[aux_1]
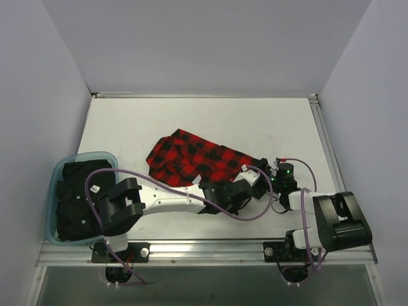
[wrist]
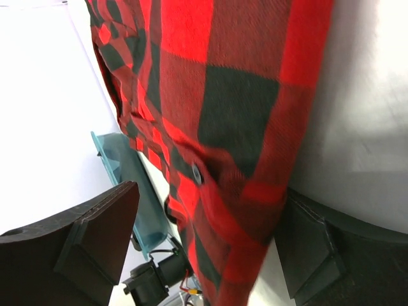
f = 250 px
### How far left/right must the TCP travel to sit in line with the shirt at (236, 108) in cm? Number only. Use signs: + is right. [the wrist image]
1.6

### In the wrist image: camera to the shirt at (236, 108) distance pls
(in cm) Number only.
9.5

